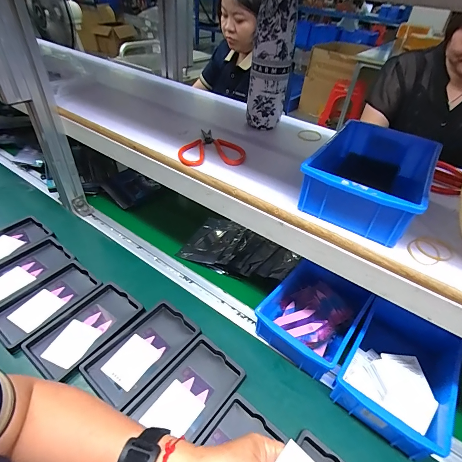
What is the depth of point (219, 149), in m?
0.488
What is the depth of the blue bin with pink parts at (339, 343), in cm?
49.7
